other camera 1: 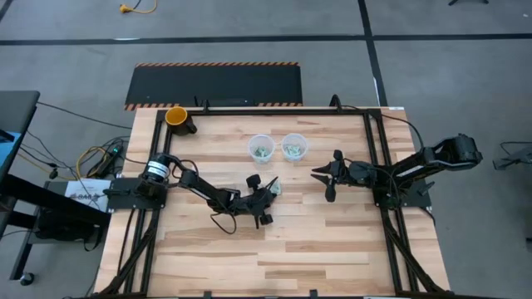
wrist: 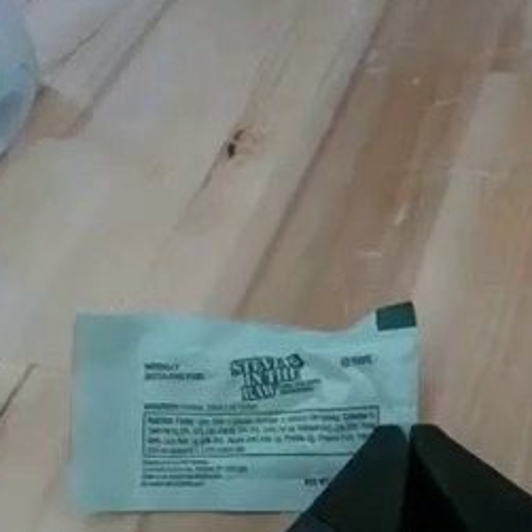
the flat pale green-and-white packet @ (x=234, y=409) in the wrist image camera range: 12.0 centimeters
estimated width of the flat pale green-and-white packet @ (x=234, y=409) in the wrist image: 3.4 centimeters
